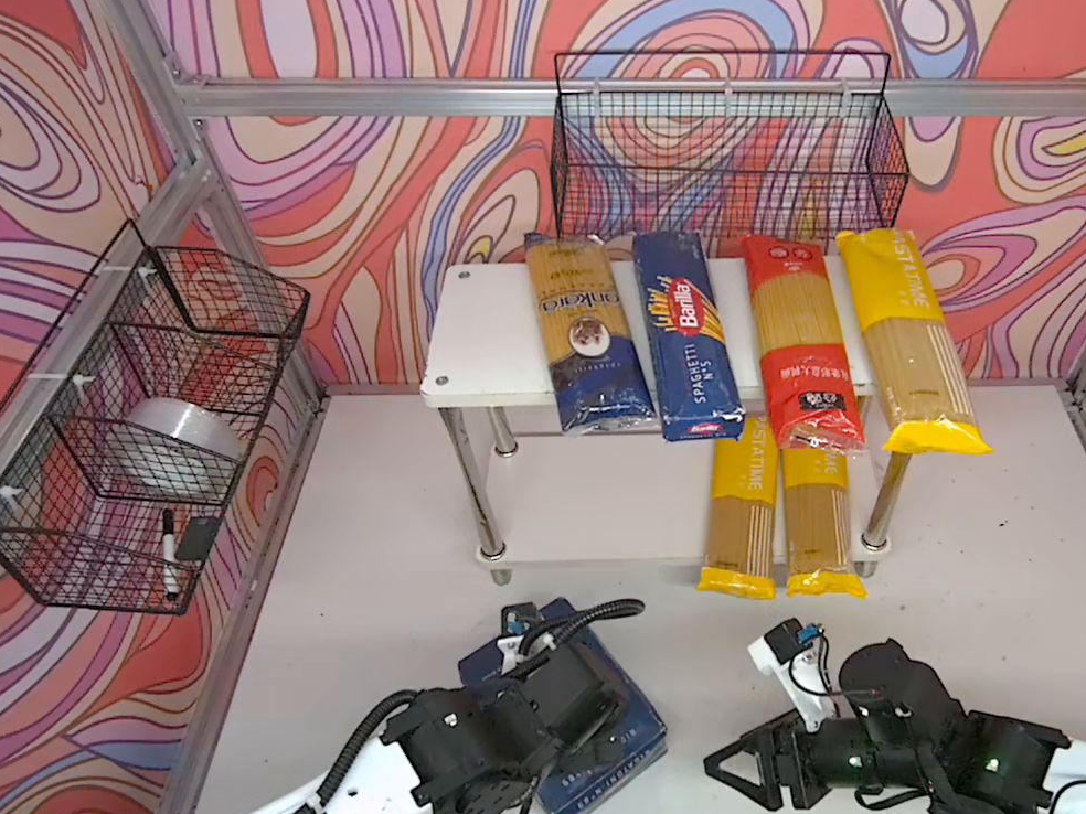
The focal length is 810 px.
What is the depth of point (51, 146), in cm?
74.5
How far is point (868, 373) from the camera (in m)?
0.759
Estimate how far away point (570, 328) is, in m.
0.766
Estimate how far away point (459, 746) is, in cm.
52.7
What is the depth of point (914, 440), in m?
0.691
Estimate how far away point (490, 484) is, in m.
1.049
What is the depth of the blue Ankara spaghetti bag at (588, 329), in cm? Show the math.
Endpoints: (547, 337), (628, 321)
True size ≈ 8.0 cm
Apparent size = √((628 - 547)² + (337 - 321)²) = 83 px
Distance from the camera = focal length · true size / apparent size = 810 · 8.0 / 83 = 78.1 cm
